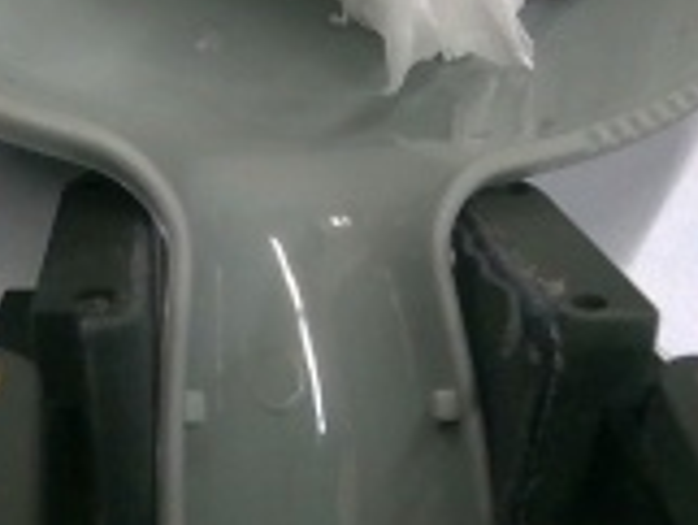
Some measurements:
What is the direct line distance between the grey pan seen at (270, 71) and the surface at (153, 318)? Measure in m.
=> 0.047
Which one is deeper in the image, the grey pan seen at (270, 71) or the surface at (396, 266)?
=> grey pan seen at (270, 71)
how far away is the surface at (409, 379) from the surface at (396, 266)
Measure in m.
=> 0.012
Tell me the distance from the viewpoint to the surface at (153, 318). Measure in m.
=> 0.084
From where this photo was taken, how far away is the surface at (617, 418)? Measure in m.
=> 0.083
